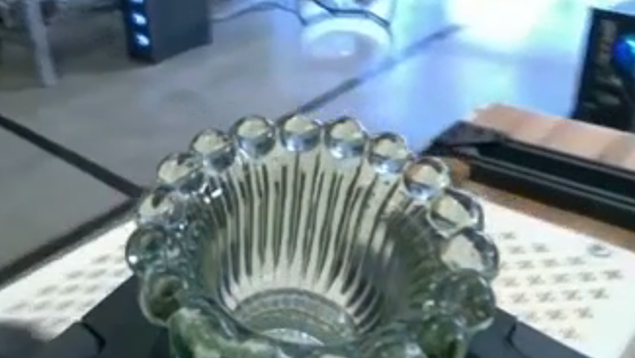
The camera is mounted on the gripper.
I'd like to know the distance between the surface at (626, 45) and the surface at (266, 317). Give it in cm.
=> Just about 240.1 centimeters.
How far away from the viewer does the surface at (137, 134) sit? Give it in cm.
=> About 263.0 centimeters.
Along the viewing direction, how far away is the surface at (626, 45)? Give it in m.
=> Its depth is about 2.229 meters.
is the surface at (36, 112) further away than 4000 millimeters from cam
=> nope
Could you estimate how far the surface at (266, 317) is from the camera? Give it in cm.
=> That's 9.8 centimeters.
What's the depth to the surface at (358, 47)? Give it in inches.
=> Maybe 134.7 inches.
